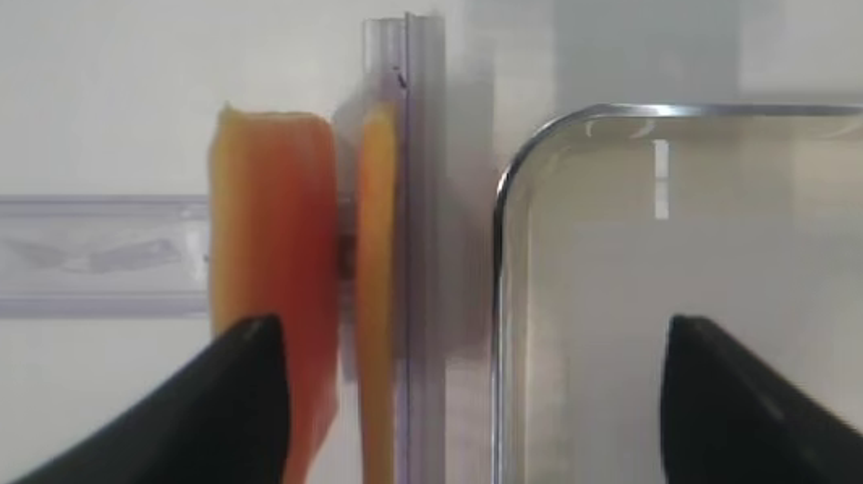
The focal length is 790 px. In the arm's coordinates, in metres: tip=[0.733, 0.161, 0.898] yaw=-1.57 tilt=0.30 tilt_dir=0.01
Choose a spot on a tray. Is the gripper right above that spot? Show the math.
Tray: at (509, 298)
Spot straight below the gripper: (471, 234)
Offset right in the image ≈ 0.010 m
Offset up in the image ≈ -0.018 m
Image right, in the arm's axes = (cos(yaw), sin(yaw)) = (cos(-1.57), sin(-1.57)) = (0.001, -1.000)
Image up, in the arm's axes = (-sin(yaw), cos(yaw)) = (1.000, 0.001)
Move = offset right * image right + offset up * image up = 0.010 * (0.001, -1.000) + (-0.018) * (1.000, 0.001) = (-0.018, -0.010) m
New position = tip + move = (0.733, 0.161) + (-0.018, -0.010) = (0.715, 0.151) m
Distance to move = sqrt((-0.018)^2 + (-0.010)^2) = 0.021 m
Lined up (within 0.02 m)? 0.021 >= 0.02, so no
